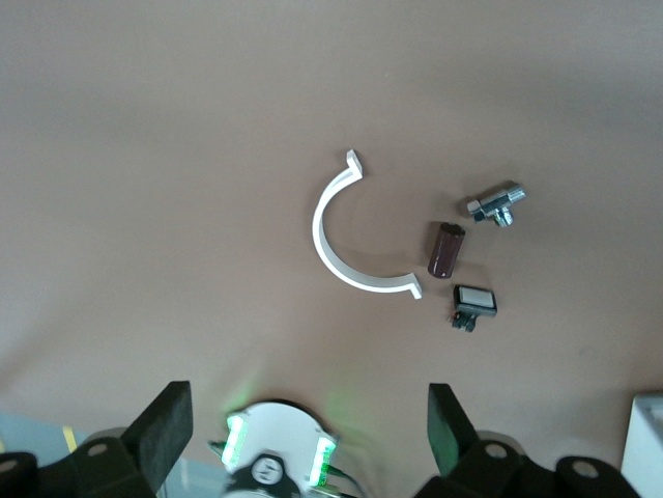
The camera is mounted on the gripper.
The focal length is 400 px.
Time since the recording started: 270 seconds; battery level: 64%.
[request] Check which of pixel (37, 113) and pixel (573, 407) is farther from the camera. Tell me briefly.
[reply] It's pixel (573, 407).
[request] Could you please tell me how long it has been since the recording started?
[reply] 270 seconds
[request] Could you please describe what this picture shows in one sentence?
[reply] A black two-fingered gripper is seen above a plain greyish-beige surface holding a white curved piece, a shiny metal fitting, a dark brown cylinder and a small black part with a grey face, with a white device with green lights at the bottom edge.
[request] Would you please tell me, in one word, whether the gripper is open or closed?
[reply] Open
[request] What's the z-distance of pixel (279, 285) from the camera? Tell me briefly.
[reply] About 21.5 in.
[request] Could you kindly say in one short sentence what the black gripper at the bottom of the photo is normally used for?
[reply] It is used for grasping and moving objects.
